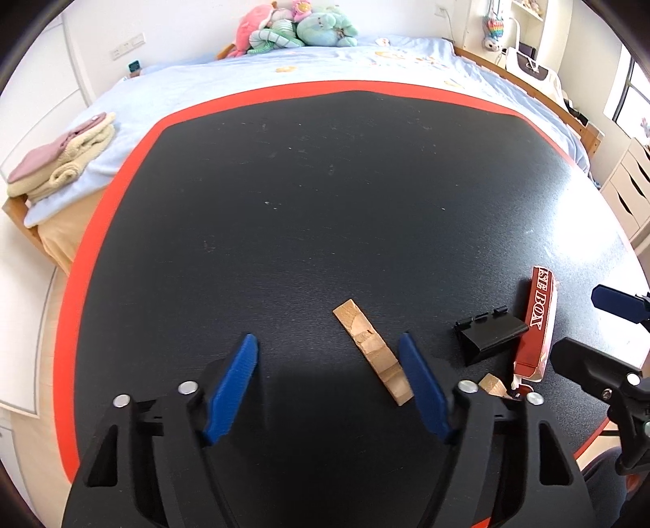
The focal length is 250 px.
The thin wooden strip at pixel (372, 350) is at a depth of 11.7 cm.
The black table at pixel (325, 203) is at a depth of 16.8 cm.
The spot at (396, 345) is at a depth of 12.0 cm.
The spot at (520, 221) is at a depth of 16.4 cm.
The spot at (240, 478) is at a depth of 8.6 cm.
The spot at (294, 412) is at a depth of 10.4 cm.
